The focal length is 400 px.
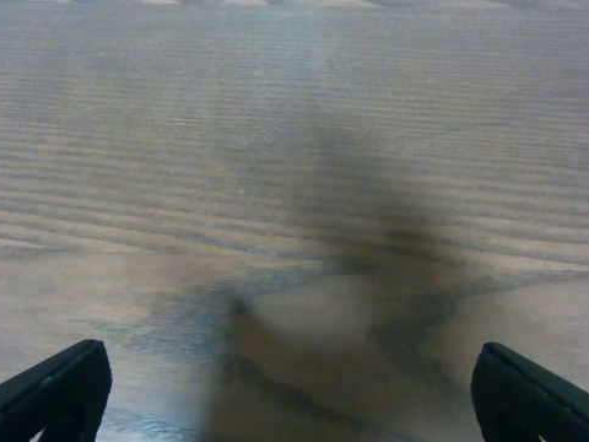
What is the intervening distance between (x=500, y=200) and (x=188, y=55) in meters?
0.197

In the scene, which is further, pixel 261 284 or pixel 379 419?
pixel 261 284

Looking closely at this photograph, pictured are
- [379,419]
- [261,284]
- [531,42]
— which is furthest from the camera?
[531,42]

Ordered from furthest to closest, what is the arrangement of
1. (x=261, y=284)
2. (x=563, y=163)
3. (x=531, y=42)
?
(x=531, y=42) > (x=563, y=163) > (x=261, y=284)

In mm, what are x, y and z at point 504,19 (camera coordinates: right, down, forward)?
(135, -129, 256)

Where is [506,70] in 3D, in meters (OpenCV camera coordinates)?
(0.125, -0.089, 0.237)

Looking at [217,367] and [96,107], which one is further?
[96,107]

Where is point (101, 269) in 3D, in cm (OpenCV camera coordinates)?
(-9.2, 2.3, 18.6)

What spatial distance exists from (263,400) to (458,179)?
0.465 feet

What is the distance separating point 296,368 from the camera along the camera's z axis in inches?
6.57

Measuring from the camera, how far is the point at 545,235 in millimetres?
192

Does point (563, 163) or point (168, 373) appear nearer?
point (168, 373)

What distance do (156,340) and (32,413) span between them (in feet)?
0.351

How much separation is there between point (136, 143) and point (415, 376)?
0.181m

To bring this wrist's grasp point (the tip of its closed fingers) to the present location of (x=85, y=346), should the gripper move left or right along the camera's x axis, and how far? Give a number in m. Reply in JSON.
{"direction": "left", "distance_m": 0.043}

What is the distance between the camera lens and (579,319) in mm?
175

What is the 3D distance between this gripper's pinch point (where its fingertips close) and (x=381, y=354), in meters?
0.087

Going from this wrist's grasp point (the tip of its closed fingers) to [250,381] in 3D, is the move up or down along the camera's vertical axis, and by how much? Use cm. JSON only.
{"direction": "down", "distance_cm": 3.3}

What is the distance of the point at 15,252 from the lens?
190 millimetres

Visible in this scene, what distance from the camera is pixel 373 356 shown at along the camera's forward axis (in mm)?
169

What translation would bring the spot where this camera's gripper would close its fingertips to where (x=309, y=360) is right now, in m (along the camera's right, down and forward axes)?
(0.010, 0.025, 0.073)

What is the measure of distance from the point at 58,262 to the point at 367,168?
0.160m

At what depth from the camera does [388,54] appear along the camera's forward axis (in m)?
0.243

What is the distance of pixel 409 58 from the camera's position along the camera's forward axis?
0.242 m

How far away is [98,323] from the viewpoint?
0.175 meters

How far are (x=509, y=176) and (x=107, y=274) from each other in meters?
0.206

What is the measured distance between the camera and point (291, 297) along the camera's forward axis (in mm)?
180
